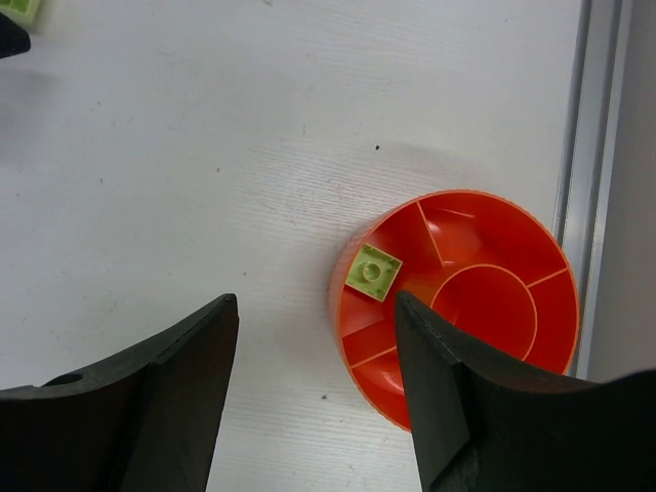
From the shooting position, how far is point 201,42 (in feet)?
1.033

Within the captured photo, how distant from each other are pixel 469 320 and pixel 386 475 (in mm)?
147

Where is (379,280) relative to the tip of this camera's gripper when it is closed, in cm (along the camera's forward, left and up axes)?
(12.3, -3.8, -0.2)

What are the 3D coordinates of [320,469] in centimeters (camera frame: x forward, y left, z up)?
(32.1, 0.8, -17.6)

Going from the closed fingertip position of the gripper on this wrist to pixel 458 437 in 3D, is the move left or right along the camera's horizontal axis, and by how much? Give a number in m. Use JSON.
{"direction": "right", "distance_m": 0.029}

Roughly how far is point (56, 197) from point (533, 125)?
15.34 inches

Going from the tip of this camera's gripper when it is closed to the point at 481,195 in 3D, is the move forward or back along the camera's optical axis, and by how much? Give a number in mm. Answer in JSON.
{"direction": "forward", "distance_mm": 94}

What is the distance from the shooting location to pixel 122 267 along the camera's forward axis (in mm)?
305

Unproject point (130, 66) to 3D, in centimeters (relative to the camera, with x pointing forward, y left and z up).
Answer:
(30.8, 15.3, 14.1)

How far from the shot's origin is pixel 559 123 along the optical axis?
1.152 ft

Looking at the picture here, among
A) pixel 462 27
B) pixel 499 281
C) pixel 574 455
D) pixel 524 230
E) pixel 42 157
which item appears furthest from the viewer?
pixel 462 27

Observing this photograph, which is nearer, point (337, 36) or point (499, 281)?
point (499, 281)

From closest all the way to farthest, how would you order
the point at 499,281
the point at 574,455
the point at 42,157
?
the point at 574,455 → the point at 499,281 → the point at 42,157

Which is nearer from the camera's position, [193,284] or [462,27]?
[193,284]

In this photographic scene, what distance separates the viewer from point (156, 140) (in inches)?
12.20

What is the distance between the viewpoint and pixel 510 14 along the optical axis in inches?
13.65

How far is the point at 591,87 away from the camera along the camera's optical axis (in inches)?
14.24

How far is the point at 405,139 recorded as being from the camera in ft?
1.093

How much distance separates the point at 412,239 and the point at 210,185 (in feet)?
0.530

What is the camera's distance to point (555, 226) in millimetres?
351

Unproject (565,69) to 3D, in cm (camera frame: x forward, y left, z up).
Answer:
(35.3, -20.7, 15.8)

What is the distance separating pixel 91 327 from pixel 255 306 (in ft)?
0.404

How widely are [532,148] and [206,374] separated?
1.108 ft

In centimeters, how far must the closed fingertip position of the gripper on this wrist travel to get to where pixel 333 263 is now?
17.6

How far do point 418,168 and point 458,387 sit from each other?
0.279m

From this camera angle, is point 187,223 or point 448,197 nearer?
point 448,197

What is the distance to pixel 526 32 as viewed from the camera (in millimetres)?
348
